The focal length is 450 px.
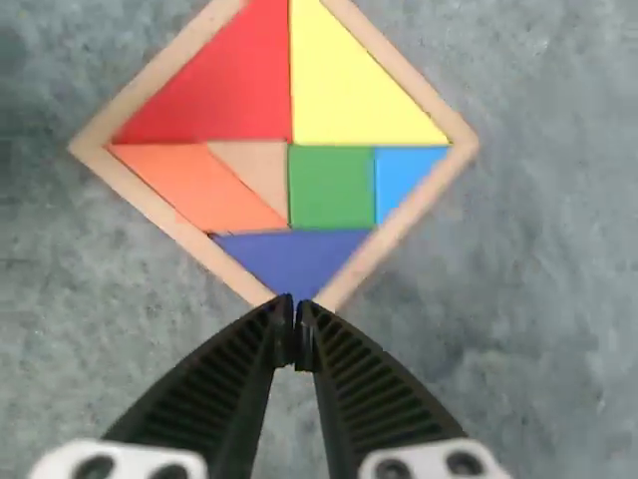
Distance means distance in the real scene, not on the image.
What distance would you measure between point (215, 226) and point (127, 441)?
0.114 meters

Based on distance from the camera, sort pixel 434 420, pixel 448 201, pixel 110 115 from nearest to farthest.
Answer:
pixel 434 420 → pixel 110 115 → pixel 448 201

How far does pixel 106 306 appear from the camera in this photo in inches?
7.25

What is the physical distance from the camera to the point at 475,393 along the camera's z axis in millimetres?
211

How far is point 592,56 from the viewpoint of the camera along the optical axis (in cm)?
21.6

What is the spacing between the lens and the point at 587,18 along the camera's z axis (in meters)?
0.215

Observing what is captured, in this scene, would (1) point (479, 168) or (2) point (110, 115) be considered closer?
(2) point (110, 115)

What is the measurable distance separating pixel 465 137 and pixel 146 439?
17.6 centimetres

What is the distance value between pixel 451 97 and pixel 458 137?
19mm

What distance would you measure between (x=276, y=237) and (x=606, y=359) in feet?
0.563

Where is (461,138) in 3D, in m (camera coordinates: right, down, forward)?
(0.065, -0.042, 0.201)

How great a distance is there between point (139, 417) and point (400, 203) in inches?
5.60

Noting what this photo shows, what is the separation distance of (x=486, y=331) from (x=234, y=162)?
0.452 feet

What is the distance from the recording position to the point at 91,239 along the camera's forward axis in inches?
7.19

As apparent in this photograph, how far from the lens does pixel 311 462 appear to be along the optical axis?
7.85 inches

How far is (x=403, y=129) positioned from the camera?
0.639 ft

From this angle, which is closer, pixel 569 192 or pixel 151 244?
pixel 151 244

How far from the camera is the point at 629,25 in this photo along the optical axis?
219 mm

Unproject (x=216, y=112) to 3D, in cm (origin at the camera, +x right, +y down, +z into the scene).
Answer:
(-3.9, -4.8, 18.1)

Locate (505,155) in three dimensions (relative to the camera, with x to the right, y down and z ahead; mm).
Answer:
(89, -36, 210)

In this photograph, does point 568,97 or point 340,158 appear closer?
point 340,158

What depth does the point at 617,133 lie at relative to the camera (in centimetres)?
21.9

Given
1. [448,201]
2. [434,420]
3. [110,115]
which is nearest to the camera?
[434,420]
